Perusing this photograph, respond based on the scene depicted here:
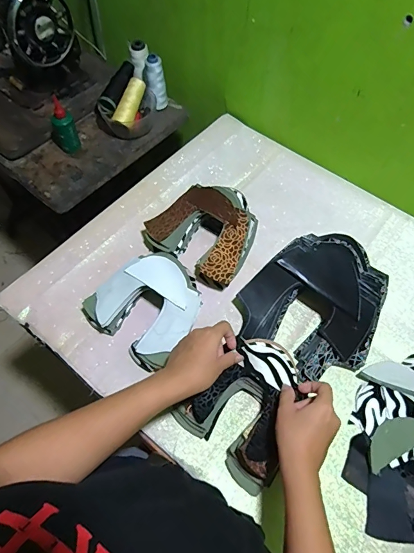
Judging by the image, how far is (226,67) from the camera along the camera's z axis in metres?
0.779

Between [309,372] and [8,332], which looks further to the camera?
[8,332]

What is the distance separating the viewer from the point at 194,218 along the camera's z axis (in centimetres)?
66.3

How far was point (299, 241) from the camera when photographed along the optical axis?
23.42 inches

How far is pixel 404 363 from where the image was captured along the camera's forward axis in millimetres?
575

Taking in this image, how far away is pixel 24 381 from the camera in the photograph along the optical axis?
1.339m

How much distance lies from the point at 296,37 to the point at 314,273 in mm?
394

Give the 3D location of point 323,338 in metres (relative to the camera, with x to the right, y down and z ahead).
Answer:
(0.174, 0.094, 0.576)

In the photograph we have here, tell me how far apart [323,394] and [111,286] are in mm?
342

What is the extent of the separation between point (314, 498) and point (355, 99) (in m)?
0.591

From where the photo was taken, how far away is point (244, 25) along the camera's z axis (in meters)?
0.690

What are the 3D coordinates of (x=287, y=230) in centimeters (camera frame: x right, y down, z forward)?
(14.9, -8.4, 71.0)

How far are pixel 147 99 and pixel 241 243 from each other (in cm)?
43.0

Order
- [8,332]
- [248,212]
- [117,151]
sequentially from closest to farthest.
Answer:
[248,212]
[117,151]
[8,332]

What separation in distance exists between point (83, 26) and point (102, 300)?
78.0 cm

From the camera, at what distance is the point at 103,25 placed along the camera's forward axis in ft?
3.053

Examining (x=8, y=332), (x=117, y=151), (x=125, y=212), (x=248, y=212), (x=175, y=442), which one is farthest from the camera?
(x=8, y=332)

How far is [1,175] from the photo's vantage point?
4.729ft

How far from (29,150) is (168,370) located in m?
0.612

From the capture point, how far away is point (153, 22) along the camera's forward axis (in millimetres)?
847

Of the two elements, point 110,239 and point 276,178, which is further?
point 276,178

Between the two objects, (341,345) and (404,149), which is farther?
(404,149)

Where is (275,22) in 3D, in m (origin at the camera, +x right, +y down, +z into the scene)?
(0.114, -0.424, 0.644)
